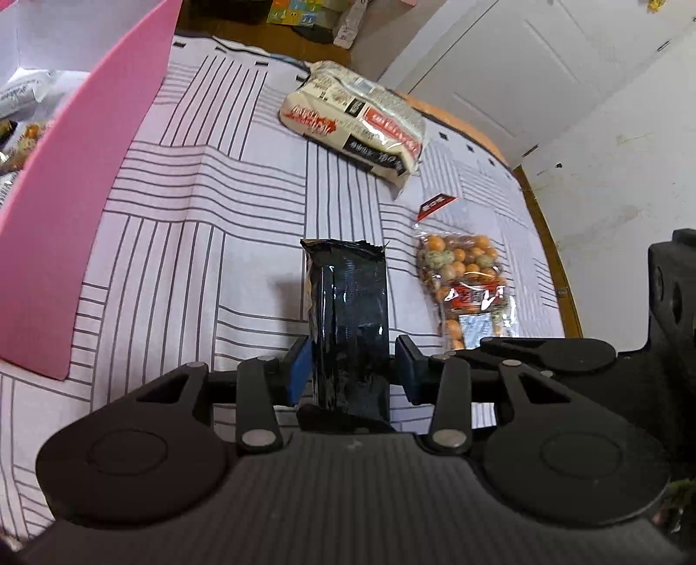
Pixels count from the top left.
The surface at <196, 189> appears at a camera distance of 19.8 cm.
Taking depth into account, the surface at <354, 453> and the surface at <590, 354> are 13.0 cm apart.
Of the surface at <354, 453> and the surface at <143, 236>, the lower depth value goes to the surface at <354, 453>.
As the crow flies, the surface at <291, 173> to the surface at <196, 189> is 8.1 cm.
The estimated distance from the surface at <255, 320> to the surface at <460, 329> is 16.3 cm.
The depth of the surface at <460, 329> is 25.4 cm.
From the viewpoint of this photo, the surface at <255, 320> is 18.5 cm away.
